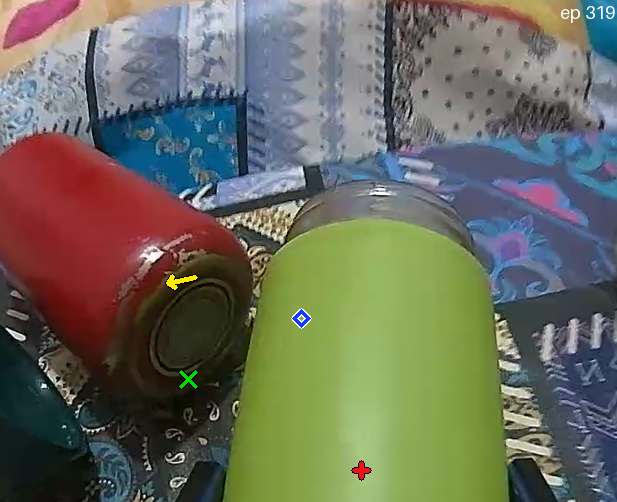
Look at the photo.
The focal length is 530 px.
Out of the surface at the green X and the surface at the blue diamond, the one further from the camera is the surface at the green X.
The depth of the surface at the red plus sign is eight centimetres.
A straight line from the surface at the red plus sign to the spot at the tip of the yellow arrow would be seven centimetres long.
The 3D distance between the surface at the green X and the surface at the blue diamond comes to six centimetres.
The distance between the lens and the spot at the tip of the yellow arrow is thirteen centimetres.
